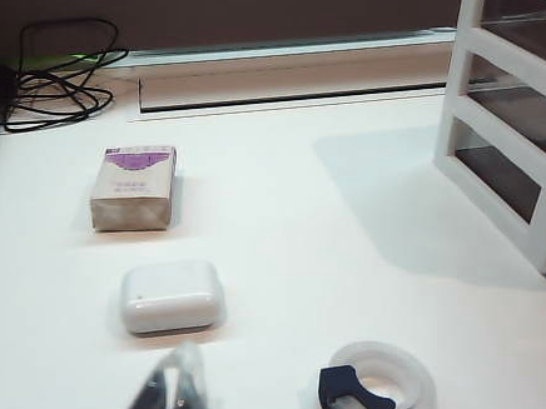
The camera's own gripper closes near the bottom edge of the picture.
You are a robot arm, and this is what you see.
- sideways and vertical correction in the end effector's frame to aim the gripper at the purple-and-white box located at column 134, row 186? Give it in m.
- left by 0.056 m and down by 0.119 m
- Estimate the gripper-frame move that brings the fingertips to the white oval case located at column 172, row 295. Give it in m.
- left by 0.022 m, down by 0.128 m and forward by 0.168 m
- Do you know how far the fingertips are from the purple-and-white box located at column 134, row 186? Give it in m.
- 0.297 m
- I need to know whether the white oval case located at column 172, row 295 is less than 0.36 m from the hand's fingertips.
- yep
